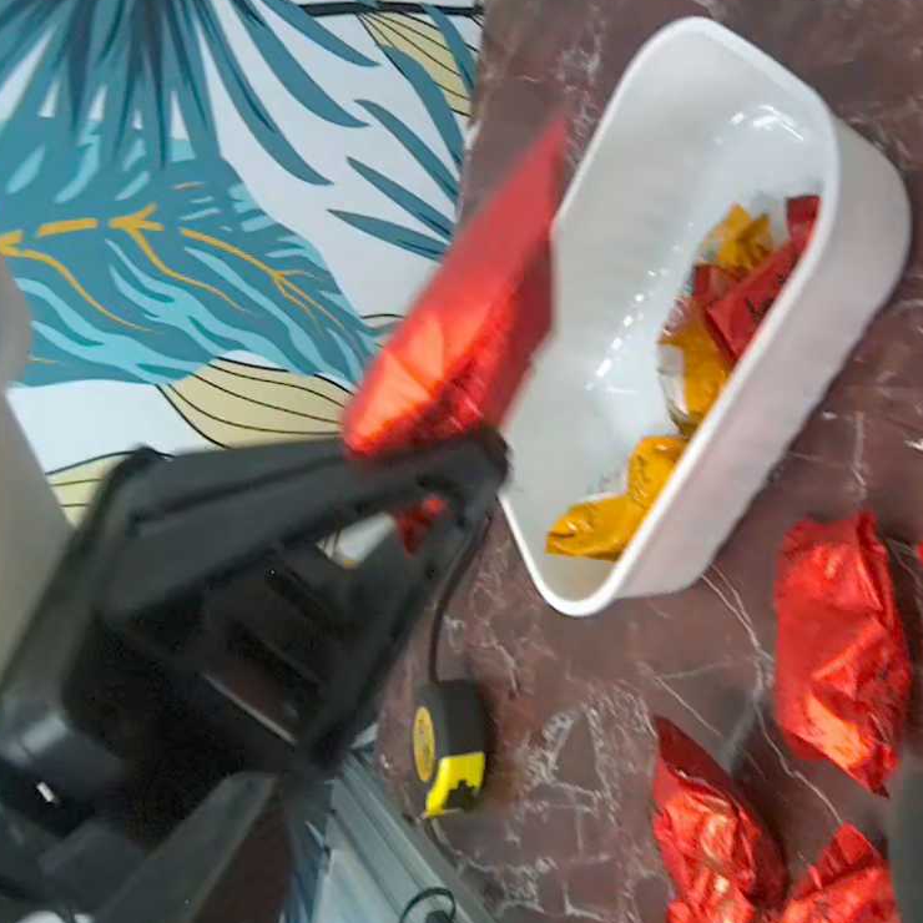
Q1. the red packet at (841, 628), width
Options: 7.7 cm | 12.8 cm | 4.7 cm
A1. 4.7 cm

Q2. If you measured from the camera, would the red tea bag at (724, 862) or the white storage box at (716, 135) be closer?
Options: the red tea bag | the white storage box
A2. the red tea bag

